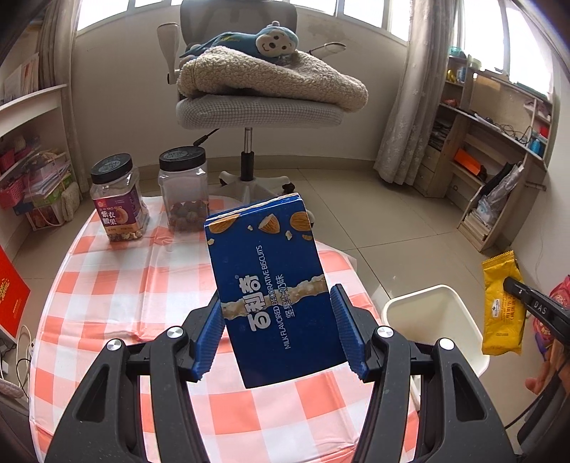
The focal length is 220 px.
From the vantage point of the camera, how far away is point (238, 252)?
0.353 feet

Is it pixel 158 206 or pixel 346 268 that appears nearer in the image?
pixel 346 268

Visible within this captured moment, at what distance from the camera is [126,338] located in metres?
0.237

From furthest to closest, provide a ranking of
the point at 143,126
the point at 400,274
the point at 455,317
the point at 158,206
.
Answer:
the point at 143,126
the point at 400,274
the point at 158,206
the point at 455,317

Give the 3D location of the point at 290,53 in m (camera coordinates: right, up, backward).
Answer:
(0.026, 0.497, -0.444)

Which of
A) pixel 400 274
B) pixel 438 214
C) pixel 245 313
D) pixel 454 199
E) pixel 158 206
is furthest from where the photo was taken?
pixel 454 199

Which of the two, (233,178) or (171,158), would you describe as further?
(233,178)

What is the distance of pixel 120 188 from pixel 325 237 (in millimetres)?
741

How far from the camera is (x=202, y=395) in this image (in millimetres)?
206

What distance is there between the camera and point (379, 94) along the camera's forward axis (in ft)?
3.778

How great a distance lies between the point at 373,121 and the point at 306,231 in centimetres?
155.3

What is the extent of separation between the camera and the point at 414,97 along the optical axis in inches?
36.33

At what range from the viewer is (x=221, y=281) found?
0.346ft

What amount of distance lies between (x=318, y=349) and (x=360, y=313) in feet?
0.097

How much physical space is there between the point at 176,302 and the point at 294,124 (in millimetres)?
477

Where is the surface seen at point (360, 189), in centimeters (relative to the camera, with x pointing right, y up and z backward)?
(48.9, 28.2, -125.8)

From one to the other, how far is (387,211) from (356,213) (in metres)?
0.221

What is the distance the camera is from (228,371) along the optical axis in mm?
236

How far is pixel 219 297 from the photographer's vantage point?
0.104 meters

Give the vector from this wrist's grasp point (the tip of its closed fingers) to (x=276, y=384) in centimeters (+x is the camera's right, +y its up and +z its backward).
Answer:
(-0.5, -15.2, -10.0)

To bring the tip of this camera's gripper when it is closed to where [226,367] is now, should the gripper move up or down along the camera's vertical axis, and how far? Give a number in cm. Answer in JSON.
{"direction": "down", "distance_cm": 13.5}

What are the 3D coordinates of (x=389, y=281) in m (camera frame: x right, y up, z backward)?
(0.400, -0.167, -0.724)

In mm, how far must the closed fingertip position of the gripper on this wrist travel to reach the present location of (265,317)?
30

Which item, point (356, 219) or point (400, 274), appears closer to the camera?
point (400, 274)

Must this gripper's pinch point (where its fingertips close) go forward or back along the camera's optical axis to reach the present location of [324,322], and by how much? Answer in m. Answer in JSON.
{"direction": "back", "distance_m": 0.029}

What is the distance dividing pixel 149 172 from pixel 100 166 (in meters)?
0.969

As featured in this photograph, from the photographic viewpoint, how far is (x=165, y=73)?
790mm
